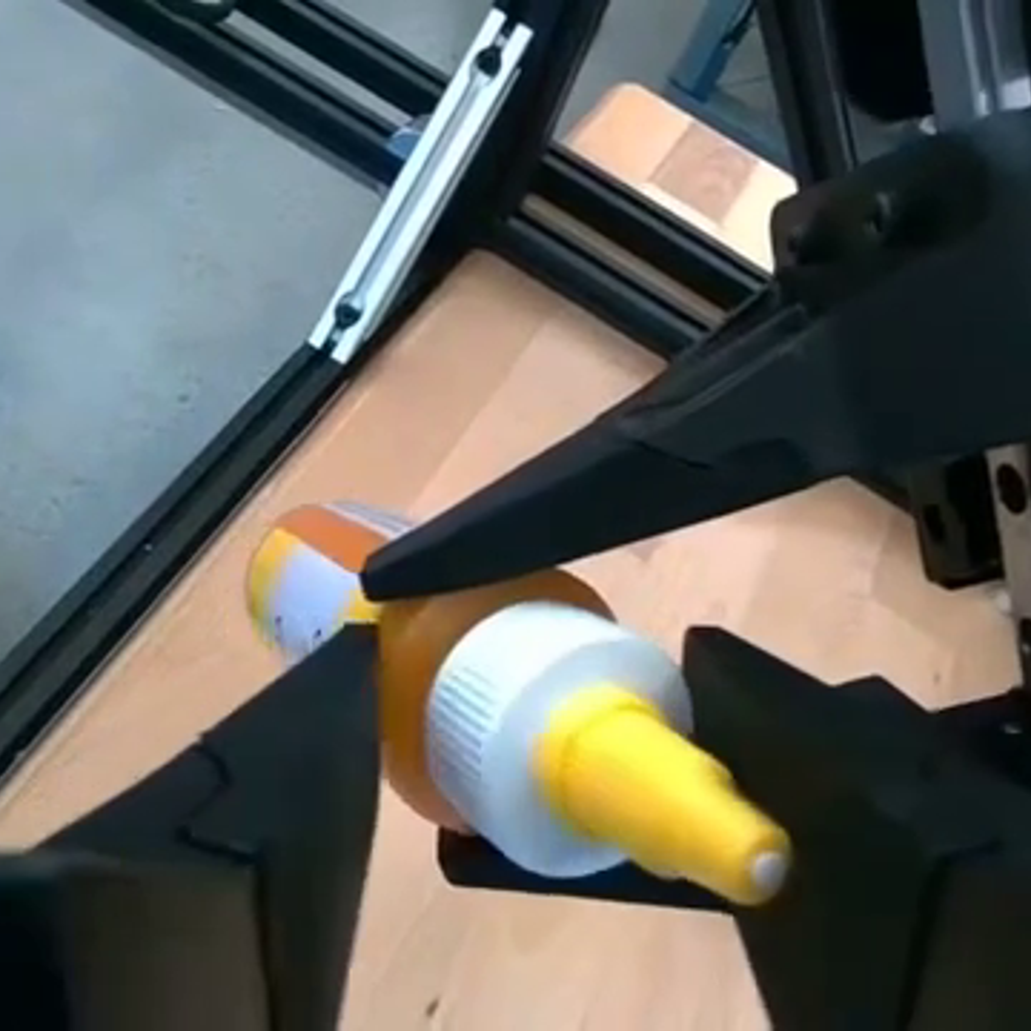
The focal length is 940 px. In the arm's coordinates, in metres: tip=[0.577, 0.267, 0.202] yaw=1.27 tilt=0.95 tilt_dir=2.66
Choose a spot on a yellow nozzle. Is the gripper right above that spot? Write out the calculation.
Yellow nozzle: at (654, 789)
Where the gripper would land: (544, 671)
Gap right in the picture ≈ 0.005 m
Gap up in the picture ≈ -0.017 m
Picture right, in the arm's axes = (cos(yaw), sin(yaw)) = (cos(1.27), sin(1.27)) = (0.296, 0.955)
Picture up, in the arm's axes = (-sin(yaw), cos(yaw)) = (-0.955, 0.296)
Move = gap right × picture right + gap up × picture up = 0.005 × (0.296, 0.955) + (-0.017) × (-0.955, 0.296) = (0.018, 0.000) m
Target = tip + move = (0.577, 0.267) + (0.018, 0.000) = (0.595, 0.267) m
Length of the move = √(0.018² + 0.000²) = 0.018 m
Lined up (within 0.02 m)? 0.018 < 0.02, so yes
